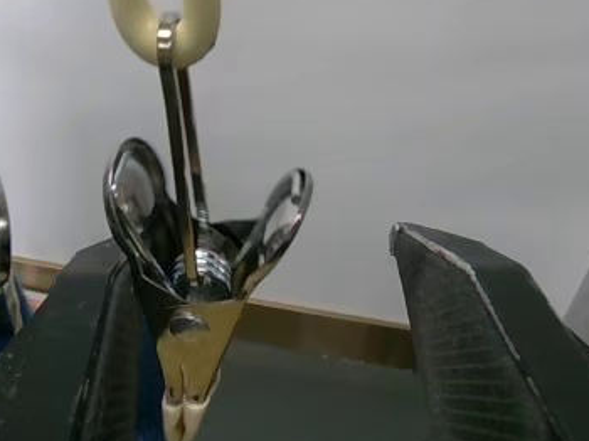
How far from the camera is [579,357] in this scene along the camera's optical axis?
7.4 centimetres

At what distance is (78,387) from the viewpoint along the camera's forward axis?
0.065 m

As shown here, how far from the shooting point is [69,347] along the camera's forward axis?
0.070 meters

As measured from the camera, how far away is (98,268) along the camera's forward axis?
0.086 metres

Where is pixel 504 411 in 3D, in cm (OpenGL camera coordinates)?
(2.2, -2.0, -7.3)

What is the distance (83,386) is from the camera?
0.065m

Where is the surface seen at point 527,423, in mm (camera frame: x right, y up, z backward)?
(23, -20, -69)

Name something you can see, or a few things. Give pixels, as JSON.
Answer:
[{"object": "empty clip", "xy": [197, 283]}]

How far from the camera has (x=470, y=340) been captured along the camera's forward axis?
0.081 metres

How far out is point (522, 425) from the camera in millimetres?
70

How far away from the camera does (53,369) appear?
67 mm

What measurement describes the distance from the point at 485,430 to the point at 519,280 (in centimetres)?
1.9
